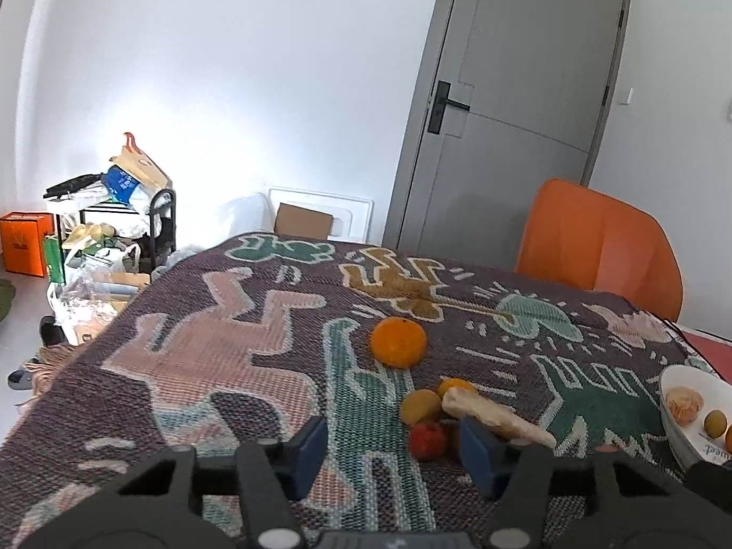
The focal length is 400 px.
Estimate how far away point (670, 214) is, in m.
1.091
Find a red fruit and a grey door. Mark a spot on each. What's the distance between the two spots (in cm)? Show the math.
Red fruit: at (428, 439), depth: about 22.4 cm
Grey door: at (512, 109), depth: about 145.7 cm
Gap across the image: about 112.7 cm
Depth gap = 145.7 - 22.4 = 123.3 cm
Distance = sqrt(gap across the image^2 + depth gap^2) = sqrt(112.7^2 + 123.3^2) = 167.0 cm
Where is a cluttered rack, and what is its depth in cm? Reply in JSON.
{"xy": [109, 225], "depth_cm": 139.0}
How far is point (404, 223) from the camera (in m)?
1.704
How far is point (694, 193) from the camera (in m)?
0.962
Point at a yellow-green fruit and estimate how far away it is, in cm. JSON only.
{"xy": [419, 406], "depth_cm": 24.4}
